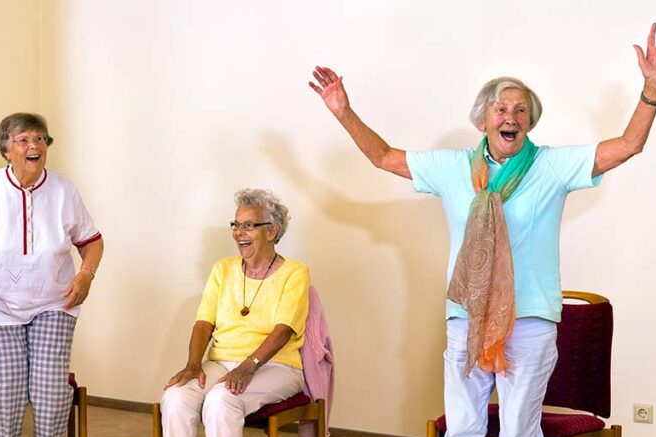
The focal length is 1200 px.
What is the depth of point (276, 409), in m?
4.076
